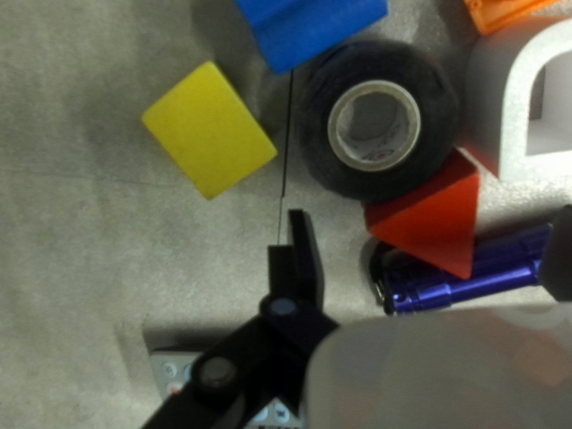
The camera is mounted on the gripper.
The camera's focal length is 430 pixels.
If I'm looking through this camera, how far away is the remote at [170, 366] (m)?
0.218 m.

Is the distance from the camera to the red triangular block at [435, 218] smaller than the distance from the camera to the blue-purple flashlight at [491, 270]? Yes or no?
Yes.

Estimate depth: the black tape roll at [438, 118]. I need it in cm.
14.5 cm.

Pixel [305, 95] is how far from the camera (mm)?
144 mm.

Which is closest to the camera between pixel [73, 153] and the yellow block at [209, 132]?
The yellow block at [209, 132].

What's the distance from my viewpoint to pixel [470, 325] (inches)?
3.1 in.

